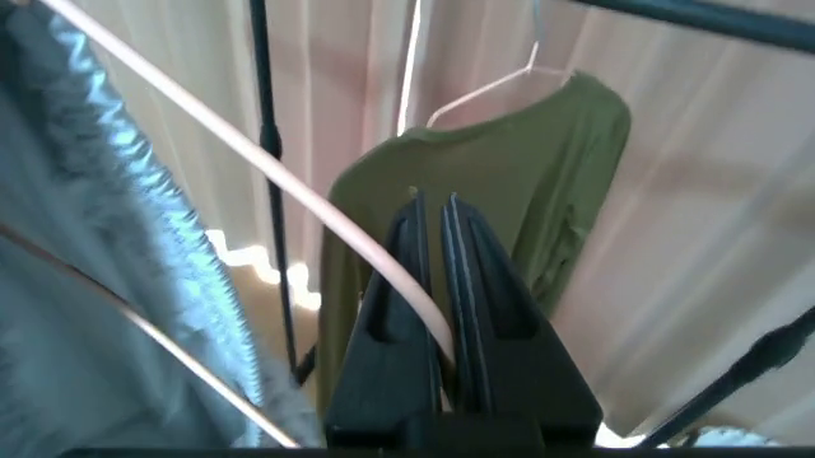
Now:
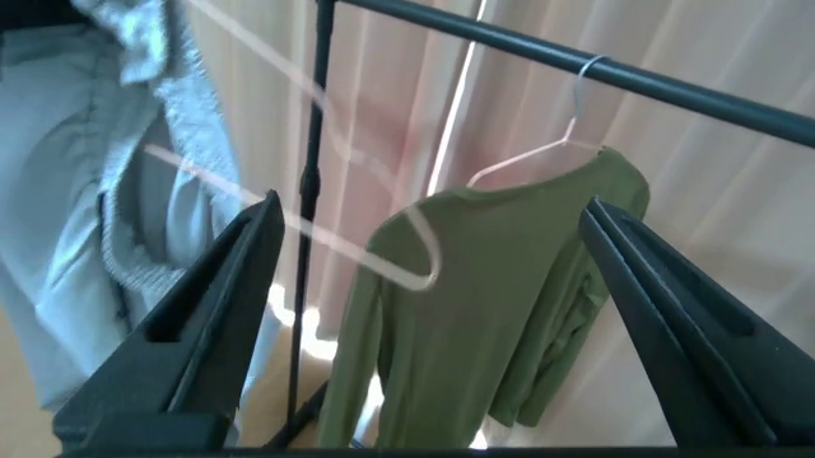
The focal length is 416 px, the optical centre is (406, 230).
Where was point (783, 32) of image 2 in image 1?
out of view
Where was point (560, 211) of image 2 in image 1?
[530, 144]
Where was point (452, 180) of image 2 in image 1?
[420, 119]
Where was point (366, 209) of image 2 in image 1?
[335, 158]
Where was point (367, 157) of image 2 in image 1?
[328, 101]
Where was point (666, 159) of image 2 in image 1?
[633, 76]
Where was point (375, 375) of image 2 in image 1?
hidden
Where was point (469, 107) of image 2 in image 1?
[428, 39]
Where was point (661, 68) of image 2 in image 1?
out of view
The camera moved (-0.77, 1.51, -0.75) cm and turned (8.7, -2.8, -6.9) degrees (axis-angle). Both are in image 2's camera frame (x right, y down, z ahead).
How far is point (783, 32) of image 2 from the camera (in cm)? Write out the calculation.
Same point in image 1: out of view, so can't triangulate
Estimated depth ≈ 47.2 cm
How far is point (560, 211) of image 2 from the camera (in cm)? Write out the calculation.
Same point in image 1: (530, 144)
Lens distortion: small
With the camera's turn undone = (530, 144) rotated by (-8.7, 2.8, 6.9) degrees = (556, 224)
Parallax in y = 224 - 211 = 13 px
Pixels from centre = 224 - 230 = -6 px
Depth = (focal length * move down - pixels from centre * move ahead) / parallax = (416 * 1.51 - (-6) * (-0.75)) / 13 = (628.16 - 4.5) / 13 = 623.66 / 13 = 48.0 cm
